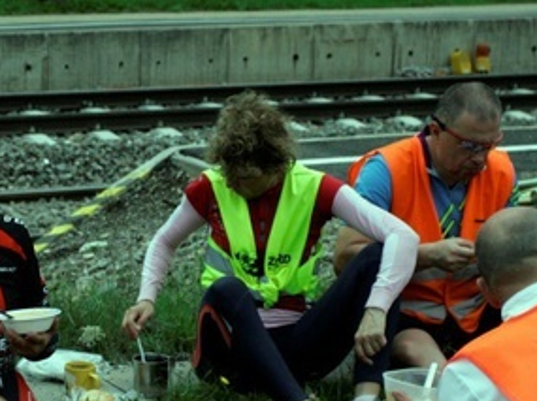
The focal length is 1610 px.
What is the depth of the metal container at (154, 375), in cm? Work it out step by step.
Opposite edges: (151, 352), (151, 399)
Real size ~ 19.5 cm
Apparent size = 399 - 352 = 47 px
Distance from the camera = focal length * real size / apparent size = 1610 * 19.5 / 47 = 668.0 cm
